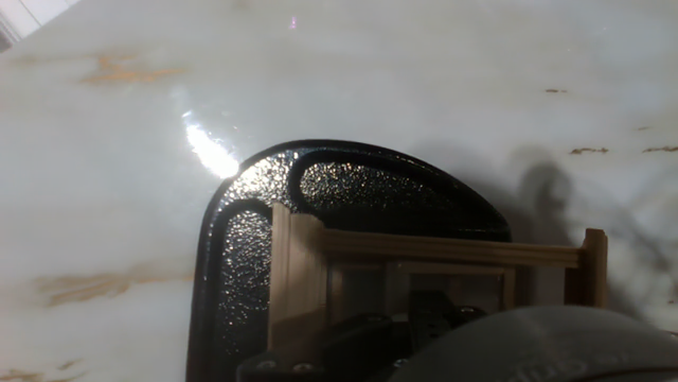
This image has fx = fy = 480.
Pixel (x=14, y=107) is 0.0 cm above the work surface.
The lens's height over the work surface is 22.7 cm.
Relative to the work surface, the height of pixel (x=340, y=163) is 1.6 cm.
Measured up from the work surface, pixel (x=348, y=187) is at 1.6 cm.
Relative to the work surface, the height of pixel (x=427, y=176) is 1.8 cm.
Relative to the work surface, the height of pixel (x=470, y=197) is 2.0 cm.
